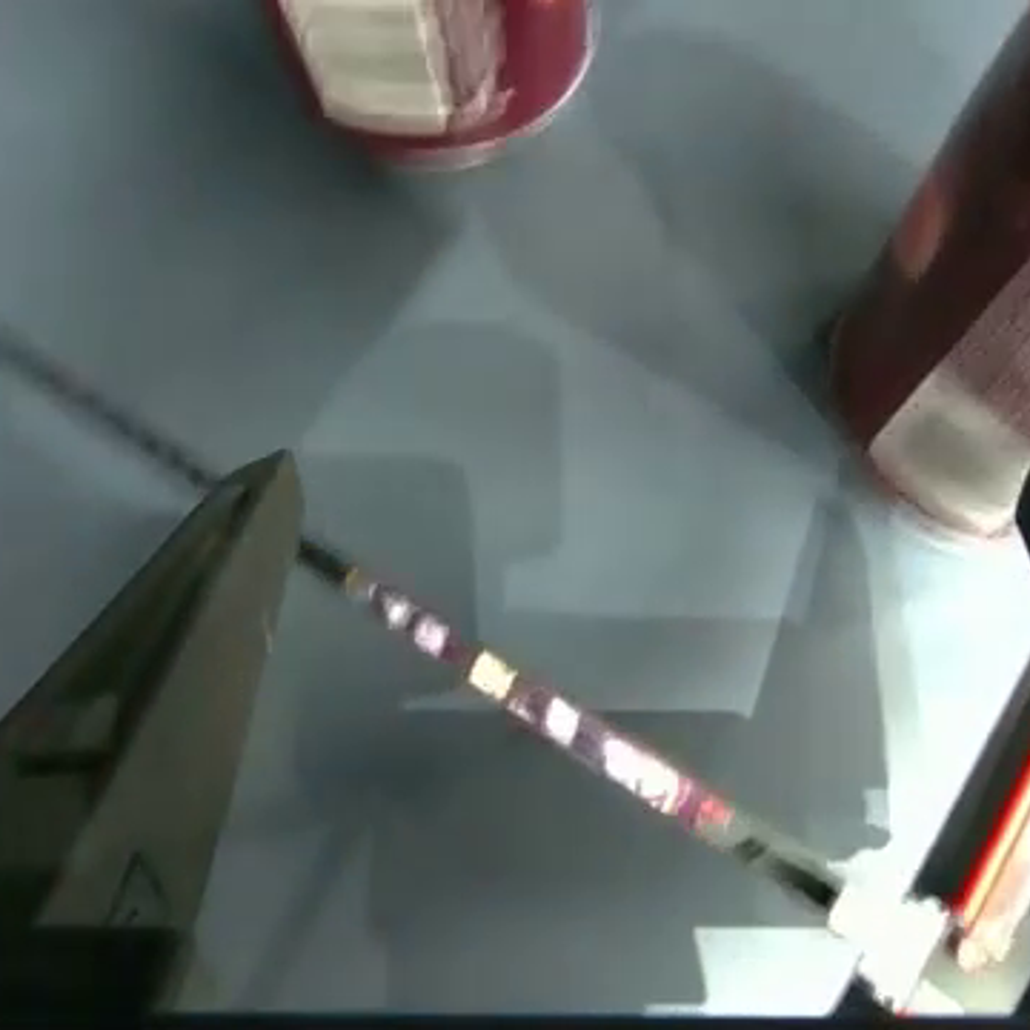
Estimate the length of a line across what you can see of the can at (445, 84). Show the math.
Physical size ≈ 5.7 cm
Endpoints: (301, 84), (576, 84)
Apparent size = 576 − 301 = 275 px
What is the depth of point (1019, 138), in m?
0.109
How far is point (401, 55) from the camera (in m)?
0.166
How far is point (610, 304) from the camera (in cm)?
19.5
